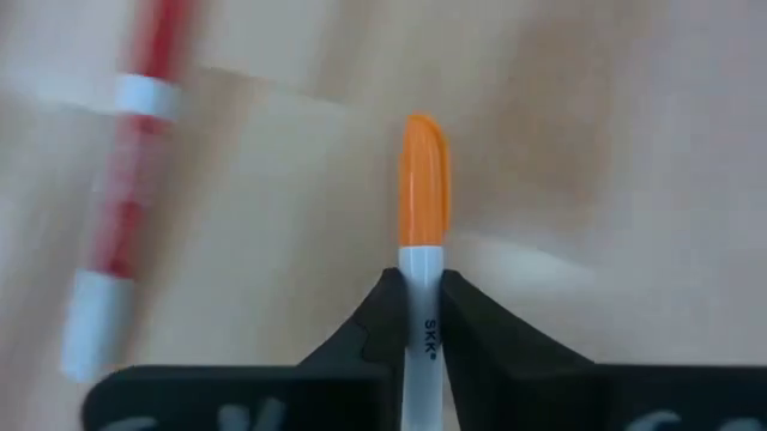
gap fingertips the orange-capped marker at (424,159): 3 cm
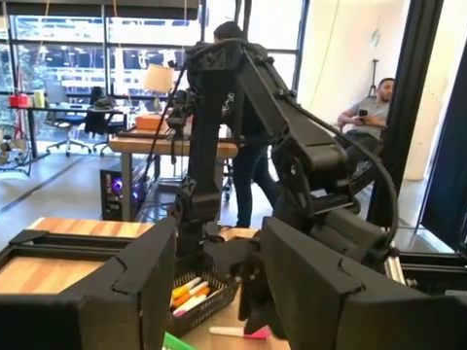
gap fingertips the pink marker at (221,331): 42 cm
